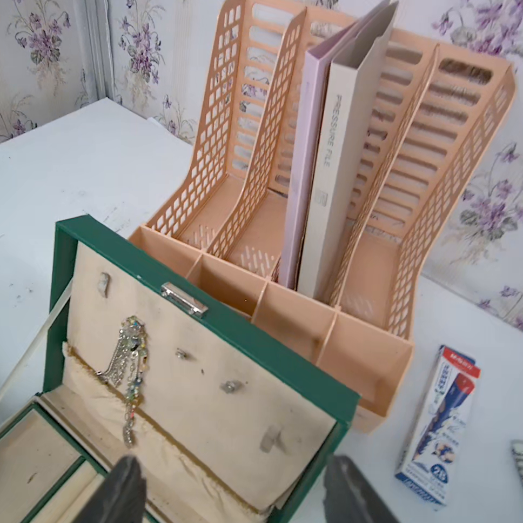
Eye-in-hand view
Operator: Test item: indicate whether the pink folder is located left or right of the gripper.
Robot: Right
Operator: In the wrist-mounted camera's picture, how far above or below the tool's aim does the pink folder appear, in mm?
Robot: Up: 99 mm
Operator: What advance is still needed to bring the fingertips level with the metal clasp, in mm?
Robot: 136 mm
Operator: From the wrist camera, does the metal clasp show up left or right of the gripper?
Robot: Left
